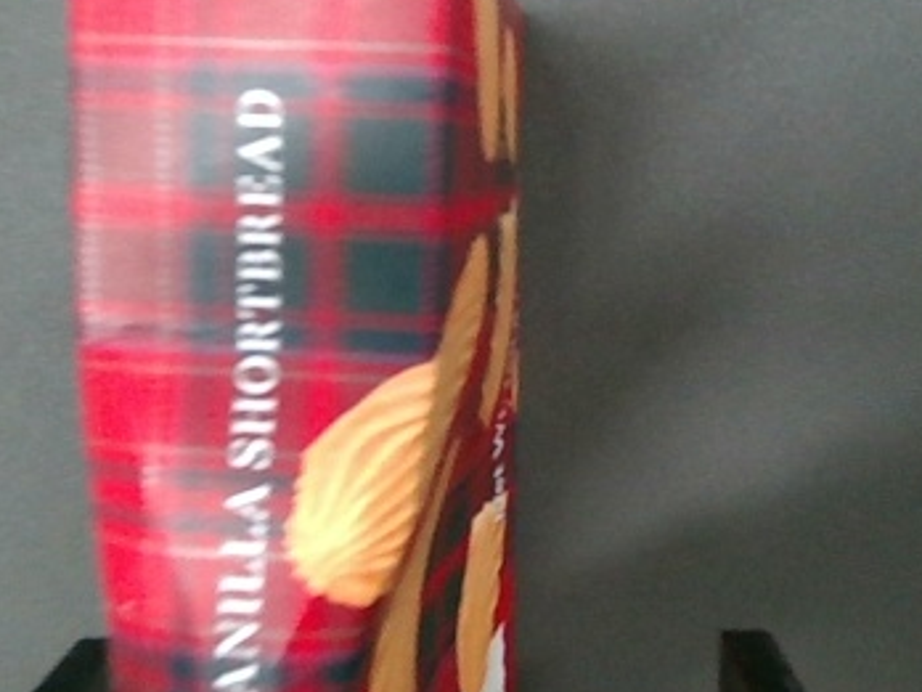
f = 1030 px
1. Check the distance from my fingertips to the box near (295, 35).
0.104 metres
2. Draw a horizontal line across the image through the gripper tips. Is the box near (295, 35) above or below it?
above
